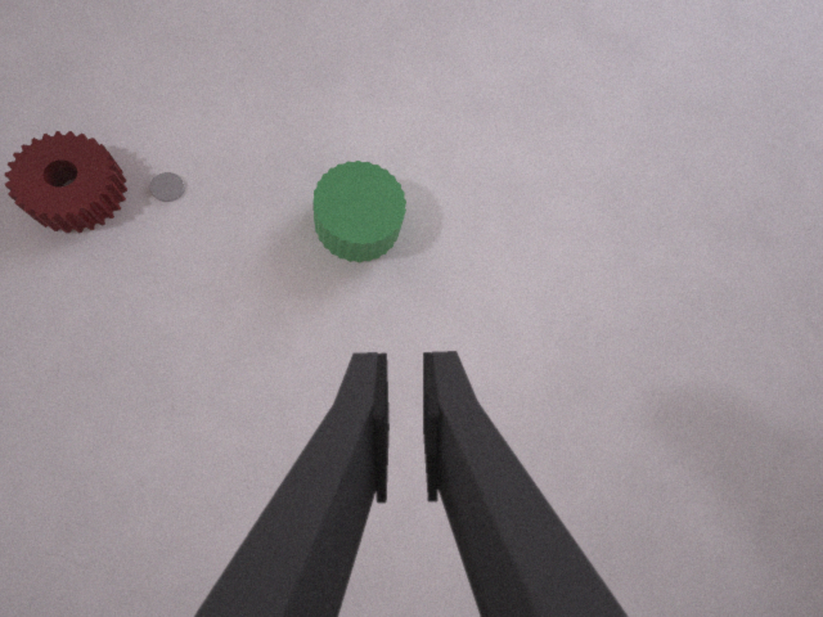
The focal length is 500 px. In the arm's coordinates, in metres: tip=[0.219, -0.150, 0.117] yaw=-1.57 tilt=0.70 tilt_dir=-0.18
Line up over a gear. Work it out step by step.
Gear: pixel (61, 169)
Where the gripper would land, going straight down: (363, 428)
Error right in the image ≈ -0.169 m
Error up in the image ≈ 0.141 m
Image right, in the arm's axes = (cos(yaw), sin(yaw)) = (cos(-1.57), sin(-1.57)) = (0.001, -1.000)
Image up, in the arm's axes = (-sin(yaw), cos(yaw)) = (1.000, 0.001)
Move = error right × image right + error up × image up = -0.169 × (0.001, -1.000) + 0.141 × (1.000, 0.001) = (0.141, 0.169) m
Target = tip + move = (0.219, -0.150) + (0.141, 0.169) = (0.360, 0.019) m
Length of the move = √(0.141² + 0.169²) = 0.220 m
Lined up before moving (within 0.02 m)? 0.220 ≥ 0.02, so no
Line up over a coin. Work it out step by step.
Coin: pixel (167, 187)
Where the gripper would land, going straight down: (363, 428)
Error right in the image ≈ -0.116 m
Error up in the image ≈ 0.139 m
Image right, in the arm's axes = (cos(yaw), sin(yaw)) = (cos(-1.57), sin(-1.57)) = (0.001, -1.000)
Image up, in the arm's axes = (-sin(yaw), cos(yaw)) = (1.000, 0.001)
Move = error right × image right + error up × image up = -0.116 × (0.001, -1.000) + 0.139 × (1.000, 0.001) = (0.139, 0.116) m
Target = tip + move = (0.219, -0.150) + (0.139, 0.116) = (0.358, -0.034) m
Length of the move = √(0.139² + 0.116²) = 0.181 m
Lined up before moving (within 0.02 m)? 0.181 ≥ 0.02, so no
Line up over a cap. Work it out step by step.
Cap: pixel (358, 211)
Where the gripper would land, going straight down: (363, 428)
Error right in the image ≈ -0.006 m
Error up in the image ≈ 0.118 m
Image right, in the arm's axes = (cos(yaw), sin(yaw)) = (cos(-1.57), sin(-1.57)) = (0.001, -1.000)
Image up, in the arm's axes = (-sin(yaw), cos(yaw)) = (1.000, 0.001)
Move = error right × image right + error up × image up = -0.006 × (0.001, -1.000) + 0.118 × (1.000, 0.001) = (0.118, 0.006) m
Target = tip + move = (0.219, -0.150) + (0.118, 0.006) = (0.337, -0.144) m
Length of the move = √(0.118² + 0.006²) = 0.118 m
Lined up before moving (within 0.02 m)? 0.118 ≥ 0.02, so no
